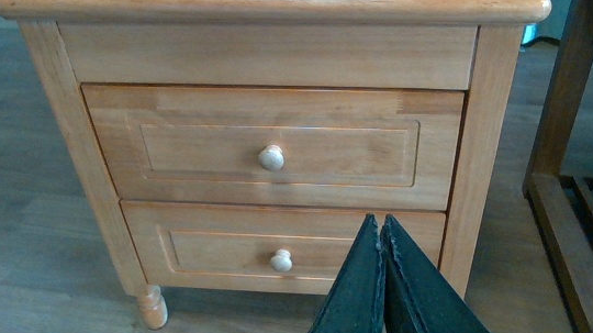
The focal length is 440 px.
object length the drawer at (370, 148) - 362 millimetres
